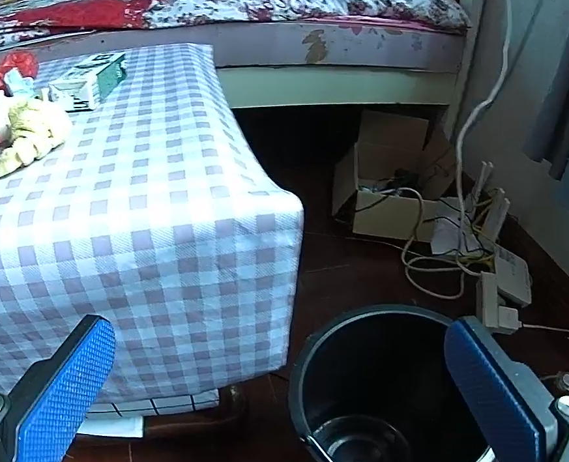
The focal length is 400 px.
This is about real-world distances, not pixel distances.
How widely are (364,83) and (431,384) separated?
0.694 metres

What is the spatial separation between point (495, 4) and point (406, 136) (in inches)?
17.58

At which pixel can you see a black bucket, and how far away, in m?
[378,407], 0.564 m

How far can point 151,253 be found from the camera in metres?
0.267

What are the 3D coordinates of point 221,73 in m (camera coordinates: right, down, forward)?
(-0.131, -0.328, 0.790)

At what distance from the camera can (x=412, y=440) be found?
525 mm

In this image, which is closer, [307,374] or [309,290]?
[307,374]

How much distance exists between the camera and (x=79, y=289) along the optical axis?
0.265 metres

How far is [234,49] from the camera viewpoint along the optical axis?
0.756 metres

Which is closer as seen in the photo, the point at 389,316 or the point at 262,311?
the point at 262,311

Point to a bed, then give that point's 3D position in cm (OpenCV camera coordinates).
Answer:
(208,10), at (-14.9, -43.4, 69.8)

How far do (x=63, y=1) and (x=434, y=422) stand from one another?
1163 millimetres

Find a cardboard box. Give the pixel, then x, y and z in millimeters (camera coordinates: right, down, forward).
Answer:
(378, 179), at (263, -142, 1101)

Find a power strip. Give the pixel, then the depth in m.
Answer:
(490, 299), 0.720 m

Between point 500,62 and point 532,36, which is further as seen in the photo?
point 500,62

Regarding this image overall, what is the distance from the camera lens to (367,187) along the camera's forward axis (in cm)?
104.7

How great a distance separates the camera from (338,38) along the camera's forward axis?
2.627ft

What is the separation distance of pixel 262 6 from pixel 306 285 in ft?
1.899

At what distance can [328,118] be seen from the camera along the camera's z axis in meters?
1.165

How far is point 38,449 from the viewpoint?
0.215 feet

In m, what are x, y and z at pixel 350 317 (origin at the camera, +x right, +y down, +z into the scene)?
(0.075, 0.099, 0.449)
